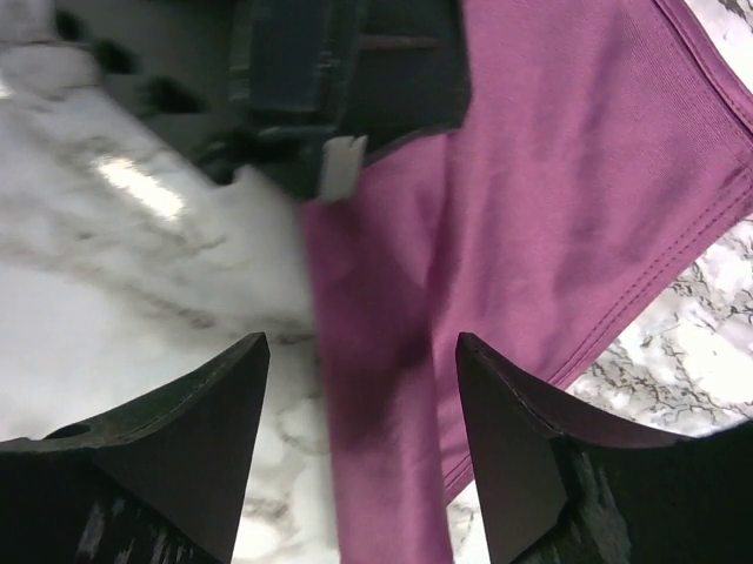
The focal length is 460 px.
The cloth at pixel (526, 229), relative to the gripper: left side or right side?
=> right
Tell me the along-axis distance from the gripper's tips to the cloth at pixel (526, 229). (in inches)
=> 1.8 inches
